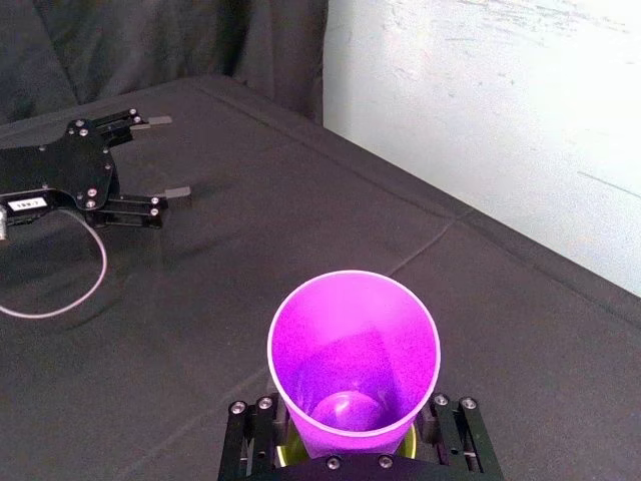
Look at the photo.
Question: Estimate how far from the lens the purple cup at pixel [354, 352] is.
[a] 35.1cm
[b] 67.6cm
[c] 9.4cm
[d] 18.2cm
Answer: [d] 18.2cm

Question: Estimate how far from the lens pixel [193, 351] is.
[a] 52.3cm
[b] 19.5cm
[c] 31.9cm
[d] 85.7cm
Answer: [c] 31.9cm

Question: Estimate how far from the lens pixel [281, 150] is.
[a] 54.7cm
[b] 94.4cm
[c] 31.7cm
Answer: [a] 54.7cm

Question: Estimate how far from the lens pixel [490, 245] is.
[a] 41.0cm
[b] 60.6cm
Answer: [a] 41.0cm

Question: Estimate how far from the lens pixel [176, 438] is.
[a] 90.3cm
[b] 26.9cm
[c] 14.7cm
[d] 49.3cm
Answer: [b] 26.9cm

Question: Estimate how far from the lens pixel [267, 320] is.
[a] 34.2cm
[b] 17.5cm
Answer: [a] 34.2cm

